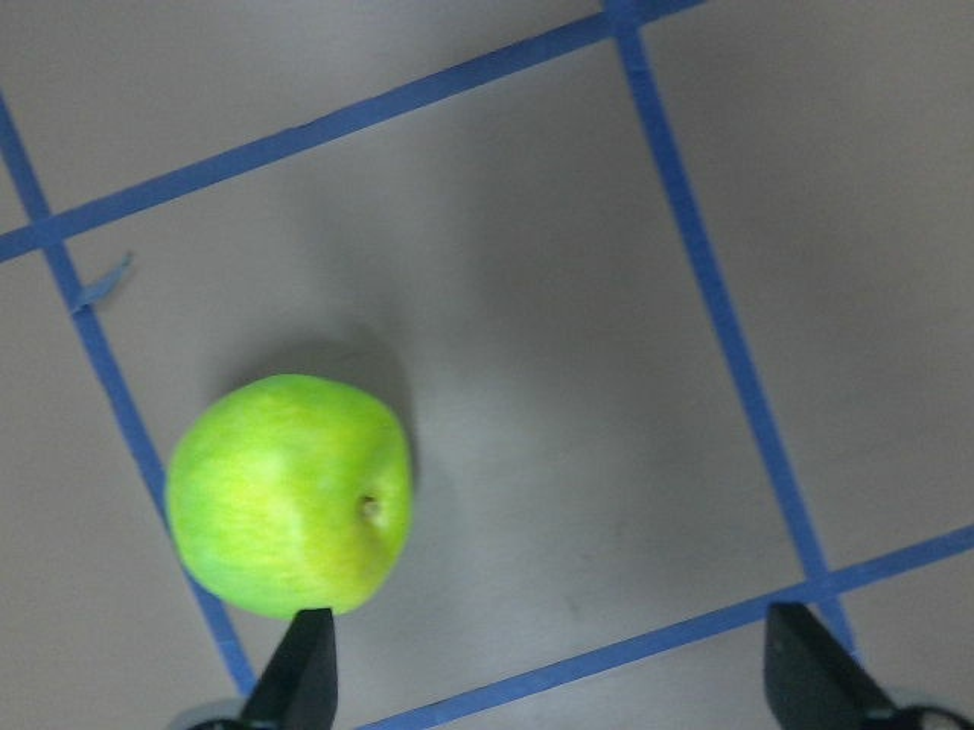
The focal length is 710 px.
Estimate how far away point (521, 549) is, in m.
0.286
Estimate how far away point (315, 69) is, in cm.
26.4
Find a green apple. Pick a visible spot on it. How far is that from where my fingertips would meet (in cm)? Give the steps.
Where the fingertips would meet: at (545, 620), depth: about 16.0 cm
Green apple: at (289, 495), depth: about 22.2 cm
Forward = object depth - fingertip depth = 22.2 - 16.0 = 6.2 cm
Right of the fingertips: about -7.6 cm
Down from the fingertips: about -1.7 cm
Straight-line distance = sqrt(forward^2 + right^2 + down^2) = sqrt(6.2^2 + (-7.6)^2 + (-1.7)^2) = 10.0 cm
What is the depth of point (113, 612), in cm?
28.9
